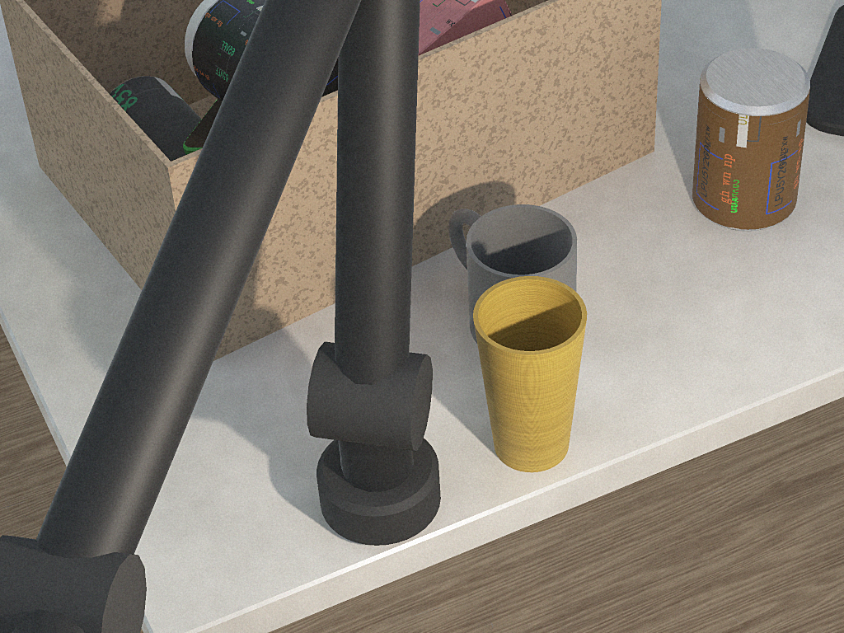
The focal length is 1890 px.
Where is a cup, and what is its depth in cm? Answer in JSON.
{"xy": [530, 378], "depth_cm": 110.6}
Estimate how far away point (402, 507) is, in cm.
111.8
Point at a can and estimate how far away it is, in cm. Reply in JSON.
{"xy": [749, 138], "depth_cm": 126.7}
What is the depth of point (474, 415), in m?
1.213
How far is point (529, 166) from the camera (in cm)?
132.7
